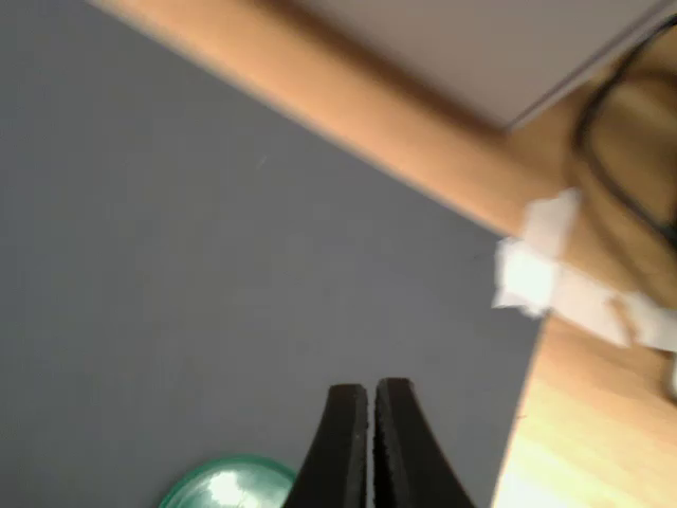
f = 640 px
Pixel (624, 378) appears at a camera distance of 16 in.
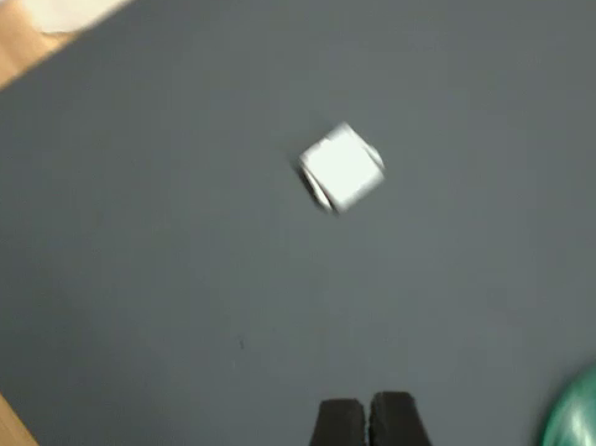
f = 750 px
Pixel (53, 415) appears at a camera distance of 11 in.
